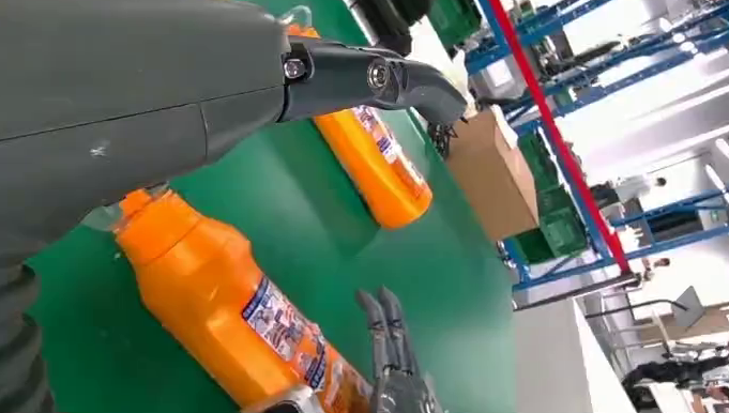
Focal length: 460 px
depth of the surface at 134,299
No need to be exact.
31 centimeters
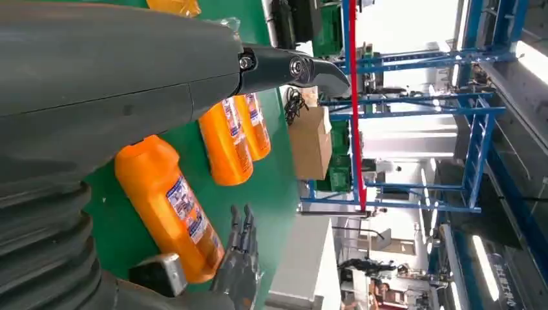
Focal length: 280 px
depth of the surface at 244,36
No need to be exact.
70 centimeters
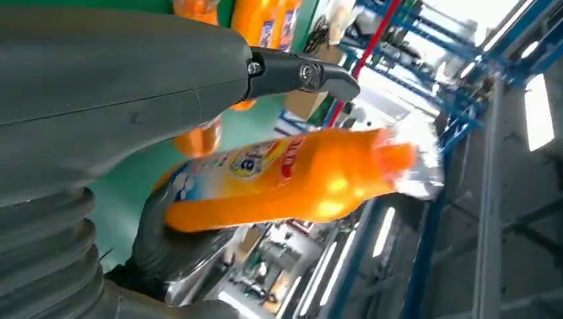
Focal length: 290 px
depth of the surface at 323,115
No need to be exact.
318 centimeters
